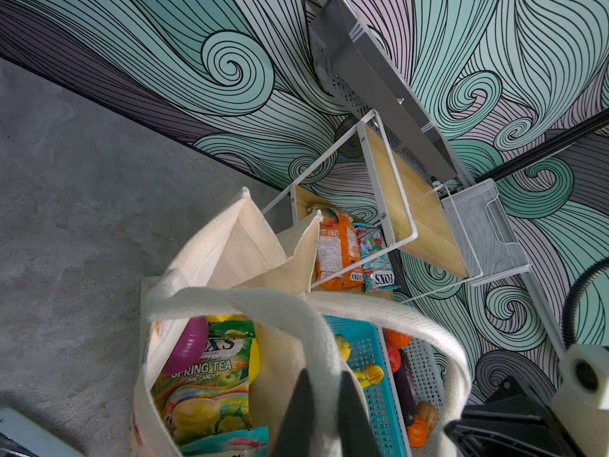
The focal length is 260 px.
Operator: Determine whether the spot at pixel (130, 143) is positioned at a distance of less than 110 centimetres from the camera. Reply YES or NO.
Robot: YES
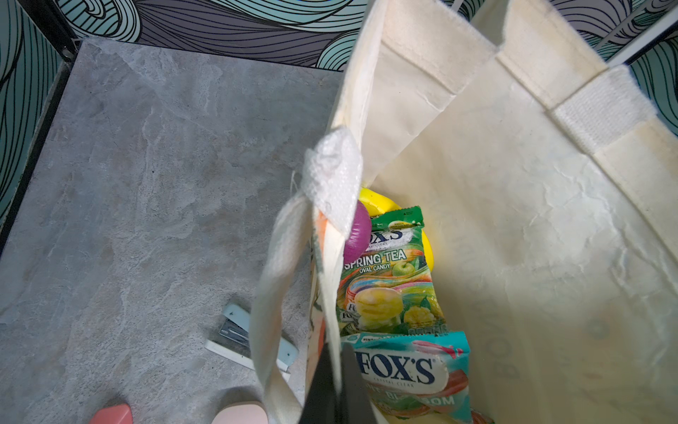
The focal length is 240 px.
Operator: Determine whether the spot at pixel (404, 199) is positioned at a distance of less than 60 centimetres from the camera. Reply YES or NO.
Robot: YES
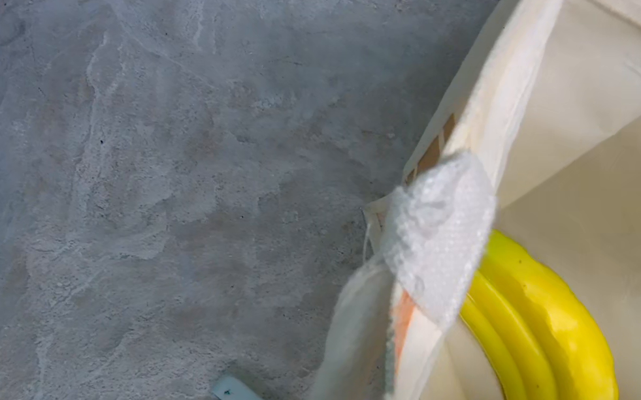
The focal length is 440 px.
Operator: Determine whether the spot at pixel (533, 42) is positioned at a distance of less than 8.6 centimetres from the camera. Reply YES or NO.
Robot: NO
